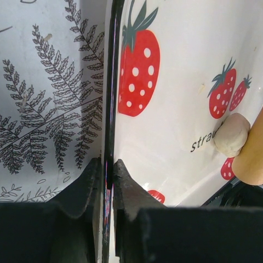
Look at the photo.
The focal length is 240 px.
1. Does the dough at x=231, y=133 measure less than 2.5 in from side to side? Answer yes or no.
Yes
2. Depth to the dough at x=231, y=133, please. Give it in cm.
24.7
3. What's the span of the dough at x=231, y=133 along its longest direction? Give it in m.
0.045
